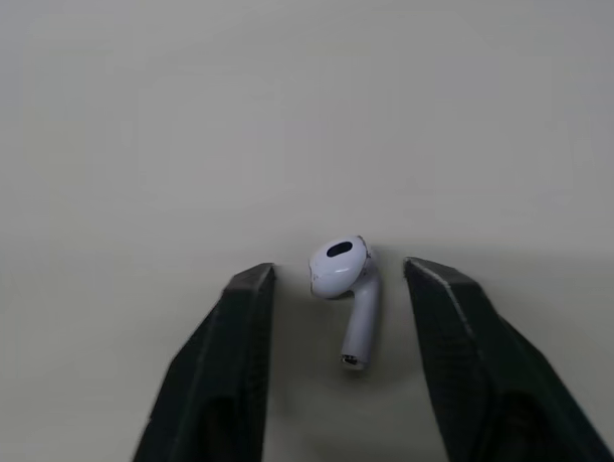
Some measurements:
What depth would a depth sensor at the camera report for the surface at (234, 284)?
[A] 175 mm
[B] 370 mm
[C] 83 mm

C

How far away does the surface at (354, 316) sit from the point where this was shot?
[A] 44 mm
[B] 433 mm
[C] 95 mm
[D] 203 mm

C

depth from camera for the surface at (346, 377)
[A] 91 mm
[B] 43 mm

A

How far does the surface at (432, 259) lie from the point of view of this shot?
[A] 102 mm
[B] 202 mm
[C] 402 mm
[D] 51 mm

A

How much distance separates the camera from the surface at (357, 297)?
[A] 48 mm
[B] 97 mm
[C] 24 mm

B

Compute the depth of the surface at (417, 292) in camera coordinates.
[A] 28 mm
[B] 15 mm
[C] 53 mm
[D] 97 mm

D

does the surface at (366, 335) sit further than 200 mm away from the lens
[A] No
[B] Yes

A

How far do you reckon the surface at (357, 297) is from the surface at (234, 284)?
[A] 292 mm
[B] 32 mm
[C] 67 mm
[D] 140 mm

B

